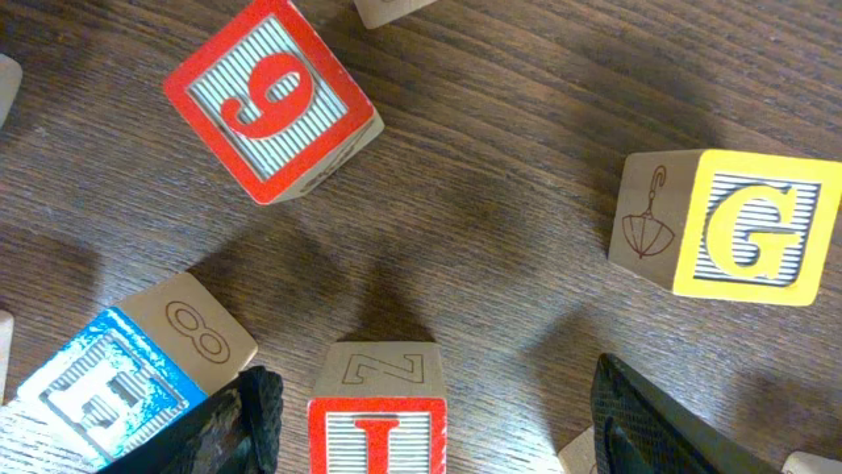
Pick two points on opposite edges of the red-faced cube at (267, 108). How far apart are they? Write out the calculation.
True size ~ 2.9 cm
Opposite edges: (216, 152), (332, 54)
Apparent size = sqrt((332 - 216)**2 + (152 - 54)**2) = 152 px
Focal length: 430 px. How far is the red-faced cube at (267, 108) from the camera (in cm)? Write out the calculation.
Depth = focal length * true size / apparent size = 430 * 2.9 / 152 = 8.2 cm
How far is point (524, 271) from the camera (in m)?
0.12
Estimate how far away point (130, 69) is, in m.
0.11
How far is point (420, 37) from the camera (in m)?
0.11
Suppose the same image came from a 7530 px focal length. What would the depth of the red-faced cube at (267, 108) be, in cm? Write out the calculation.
Depth = focal length * true size / apparent size = 7530 * 2.9 / 152 = 143.7 cm
